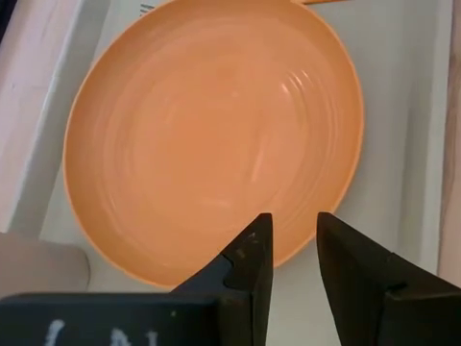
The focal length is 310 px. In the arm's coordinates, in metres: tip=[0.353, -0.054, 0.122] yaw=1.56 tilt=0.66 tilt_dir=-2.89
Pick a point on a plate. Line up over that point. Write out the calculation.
Plate: at (212, 137)
Where the gripper would land: (315, 250)
Error right in the image ≈ -0.084 m
Error up in the image ≈ 0.097 m
Image right, in the arm's axes = (cos(yaw), sin(yaw)) = (cos(1.56), sin(1.56)) = (0.011, 1.000)
Image up, in the arm's axes = (-sin(yaw), cos(yaw)) = (-1.000, 0.011)
Move = error right · image right + error up · image up = -0.084 · (0.011, 1.000) + 0.097 · (-1.000, 0.011) = (-0.098, -0.083) m
Target = tip + move = (0.353, -0.054) + (-0.098, -0.083) = (0.255, -0.137) m
Length of the move = √((-0.098)² + (-0.083)²) = 0.128 m
Lined up before moving (within 0.02 m)? 0.128 ≥ 0.02, so no
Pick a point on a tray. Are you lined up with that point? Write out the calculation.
Tray: at (394, 33)
Where the gripper would land: (315, 250)
Error right in the image ≈ 0.075 m
Error up in the image ≈ 0.175 m
Image right, in the arm's axes = (cos(yaw), sin(yaw)) = (cos(1.56), sin(1.56)) = (0.011, 1.000)
Image up, in the arm's axes = (-sin(yaw), cos(yaw)) = (-1.000, 0.011)
Move = error right · image right + error up · image up = 0.075 · (0.011, 1.000) + 0.175 · (-1.000, 0.011) = (-0.174, 0.077) m
Target = tip + move = (0.353, -0.054) + (-0.174, 0.077) = (0.179, 0.023) m
Length of the move = √((-0.174)² + 0.077²) = 0.190 m
Lined up (within 0.02 m)? 0.190 ≥ 0.02, so no
